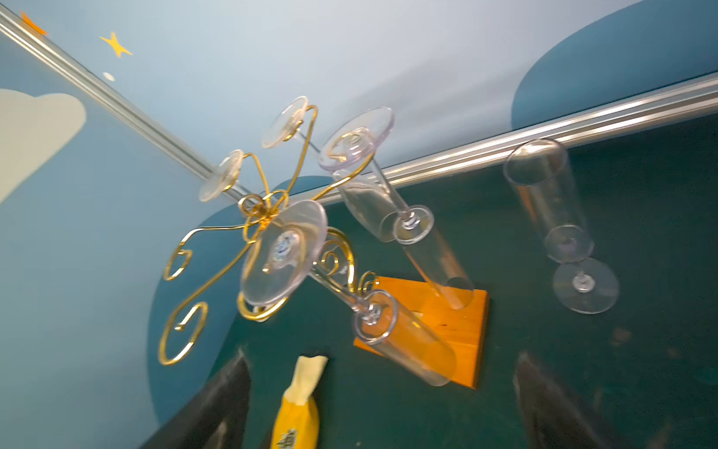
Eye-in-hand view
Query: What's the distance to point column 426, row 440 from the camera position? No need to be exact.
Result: Somewhere near 40 centimetres.
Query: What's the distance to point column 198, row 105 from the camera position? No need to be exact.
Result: Somewhere near 68 centimetres.
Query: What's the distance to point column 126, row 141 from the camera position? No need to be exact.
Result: Somewhere near 75 centimetres.
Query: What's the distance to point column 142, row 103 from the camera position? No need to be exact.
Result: Somewhere near 72 centimetres.
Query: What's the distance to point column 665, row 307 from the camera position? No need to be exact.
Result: Somewhere near 31 centimetres.
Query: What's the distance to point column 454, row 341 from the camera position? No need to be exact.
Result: Somewhere near 42 centimetres.
